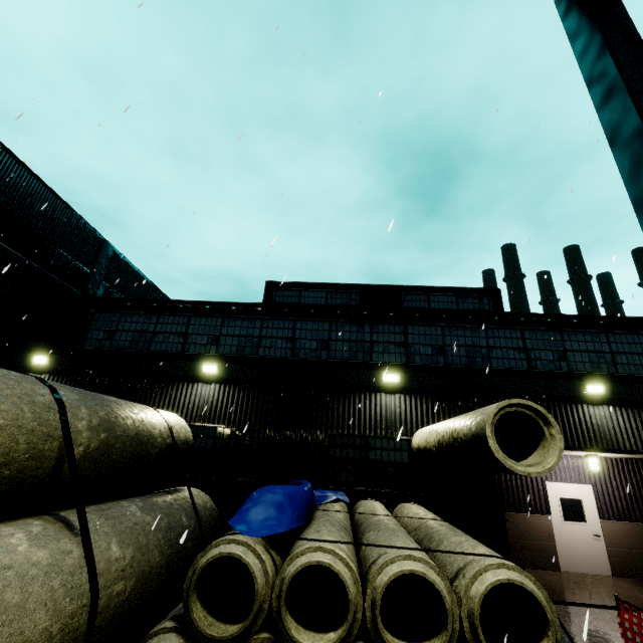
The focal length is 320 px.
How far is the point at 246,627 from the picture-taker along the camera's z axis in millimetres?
3631

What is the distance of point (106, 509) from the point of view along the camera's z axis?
193 inches

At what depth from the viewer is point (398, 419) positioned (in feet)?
32.5

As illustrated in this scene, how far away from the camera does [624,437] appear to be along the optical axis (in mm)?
9391

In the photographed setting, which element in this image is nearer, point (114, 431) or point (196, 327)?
point (114, 431)

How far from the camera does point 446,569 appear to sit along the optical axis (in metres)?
4.40

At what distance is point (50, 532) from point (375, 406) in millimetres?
7980

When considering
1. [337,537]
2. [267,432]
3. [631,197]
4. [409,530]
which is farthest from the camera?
[267,432]

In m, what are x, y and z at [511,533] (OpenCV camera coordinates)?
(6.09, 6.80, 10.29)

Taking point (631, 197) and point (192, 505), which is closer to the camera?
point (631, 197)

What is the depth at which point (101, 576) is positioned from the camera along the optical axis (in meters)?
3.89

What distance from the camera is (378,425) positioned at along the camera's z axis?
9859 millimetres

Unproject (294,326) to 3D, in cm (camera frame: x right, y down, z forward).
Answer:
(-95, 16, 1143)

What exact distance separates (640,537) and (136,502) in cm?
1443

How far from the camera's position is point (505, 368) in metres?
10.5

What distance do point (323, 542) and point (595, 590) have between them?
9465mm

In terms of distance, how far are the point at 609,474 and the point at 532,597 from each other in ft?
33.7

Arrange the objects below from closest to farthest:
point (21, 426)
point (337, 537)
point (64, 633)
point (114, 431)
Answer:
point (64, 633) < point (21, 426) < point (337, 537) < point (114, 431)

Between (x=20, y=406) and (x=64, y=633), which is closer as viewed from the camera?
(x=64, y=633)

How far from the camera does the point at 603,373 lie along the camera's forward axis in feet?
33.4

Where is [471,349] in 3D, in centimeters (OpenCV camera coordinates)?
(504, 93, 1078)

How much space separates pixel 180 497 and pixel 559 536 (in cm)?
1151

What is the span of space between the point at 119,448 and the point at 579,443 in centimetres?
1174
